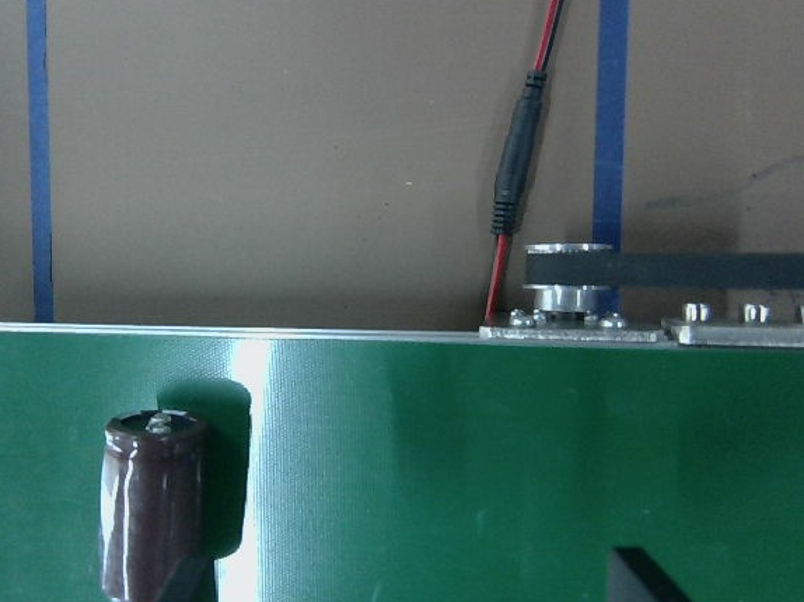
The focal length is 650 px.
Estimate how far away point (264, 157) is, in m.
0.266
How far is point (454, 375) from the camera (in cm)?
19.0
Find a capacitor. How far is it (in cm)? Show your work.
Pixel: (151, 473)
Opposite edges: (101, 505), (202, 510)
Span in pixels = √((202 − 101)² + (510 − 505)²) = 101 px
Actual span ≈ 3.0 cm
Depth = focal length × actual span / span in pixels = 650 × 3.0 / 101 = 19.3 cm
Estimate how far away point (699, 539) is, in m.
0.177
